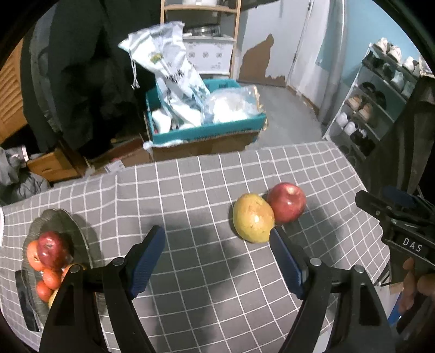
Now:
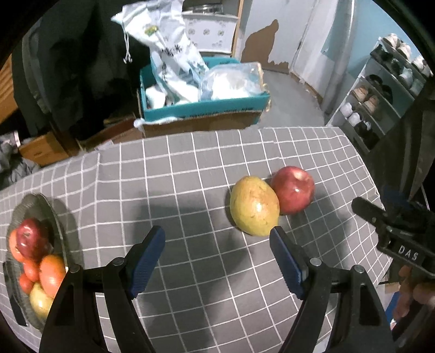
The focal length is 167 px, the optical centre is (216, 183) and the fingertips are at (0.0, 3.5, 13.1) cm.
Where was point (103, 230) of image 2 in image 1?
[124, 242]
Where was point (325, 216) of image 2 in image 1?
[318, 224]
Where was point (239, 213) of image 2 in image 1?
[240, 224]
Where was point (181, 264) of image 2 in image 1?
[191, 269]
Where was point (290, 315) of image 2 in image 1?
[288, 312]
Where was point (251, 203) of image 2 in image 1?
[250, 216]
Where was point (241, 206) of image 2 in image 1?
[241, 218]
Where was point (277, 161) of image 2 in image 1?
[273, 178]
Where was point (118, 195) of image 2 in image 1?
[136, 211]
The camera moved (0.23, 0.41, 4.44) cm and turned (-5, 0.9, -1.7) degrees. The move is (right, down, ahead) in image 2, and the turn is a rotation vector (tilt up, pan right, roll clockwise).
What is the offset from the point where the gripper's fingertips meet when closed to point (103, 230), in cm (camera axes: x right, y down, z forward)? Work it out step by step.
Same point in image 1: (124, 242)
Lens distortion: too large to triangulate
Depth by eye ≈ 17.8 cm
Right of the camera ≈ -15.0 cm
Down from the camera ≈ 6.3 cm
From the fingertips = (right, down, depth) - fingertips = (-15.0, 6.3, 17.8) - (0.0, 3.5, 13.1) = (-15.0, 2.8, 4.7) cm
Between the fingers? no
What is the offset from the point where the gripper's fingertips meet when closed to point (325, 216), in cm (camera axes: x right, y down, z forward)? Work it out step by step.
Same point in image 1: (318, 224)
Lens distortion: too large to triangulate
Depth by eye ≈ 25.9 cm
Right of the camera ≈ 20.3 cm
Down from the camera ≈ 6.2 cm
From the fingertips = (right, down, depth) - fingertips = (20.3, 6.2, 25.9) - (0.0, 3.5, 13.1) = (20.3, 2.7, 12.8) cm
Between the fingers? no
